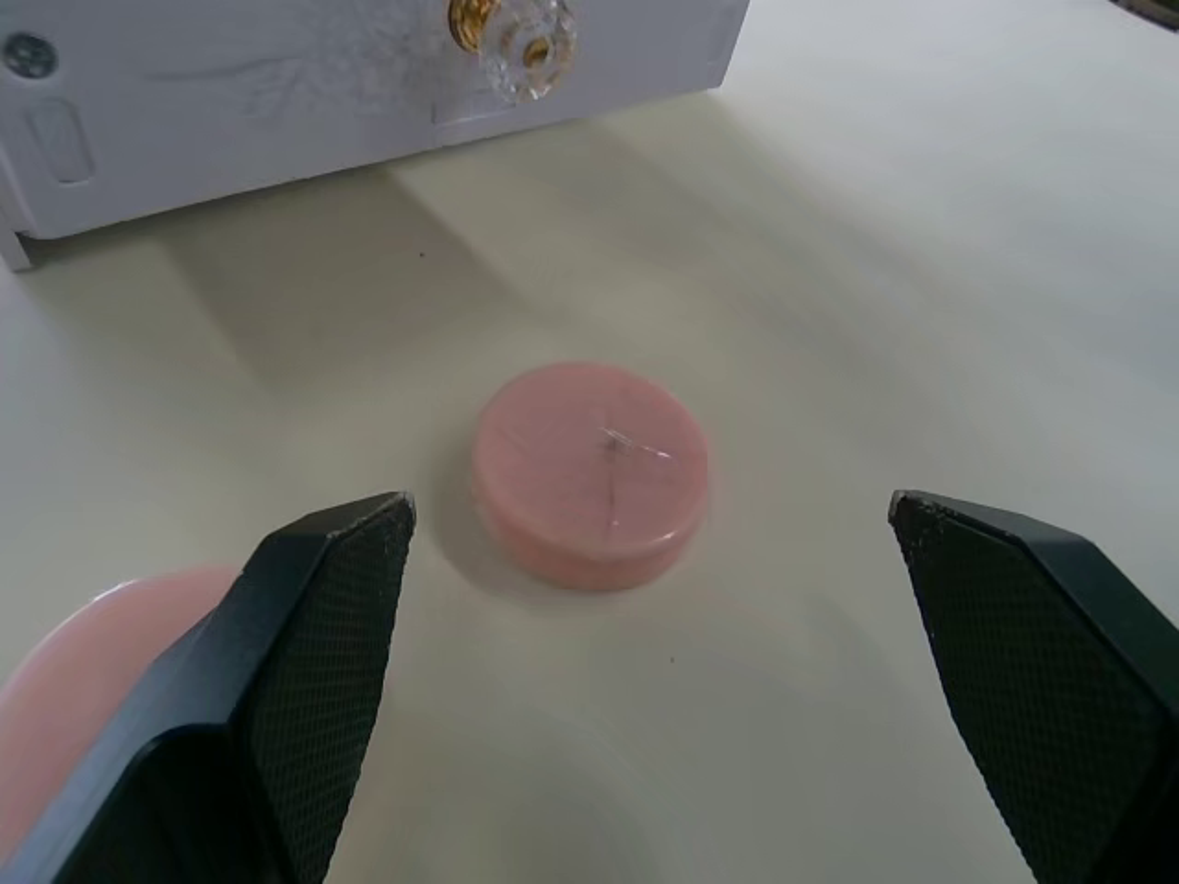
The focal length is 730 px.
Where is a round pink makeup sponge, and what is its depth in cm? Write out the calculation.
Pixel: (592, 459)
Endpoints: (474, 476), (706, 476)
Apparent size = 706 - 474 = 232 px
Real size ≈ 5.1 cm
Depth = focal length × real size / apparent size = 730 × 5.1 / 232 = 16.0 cm
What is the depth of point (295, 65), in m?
0.19
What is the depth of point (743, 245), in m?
0.25
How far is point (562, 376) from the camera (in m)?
0.17
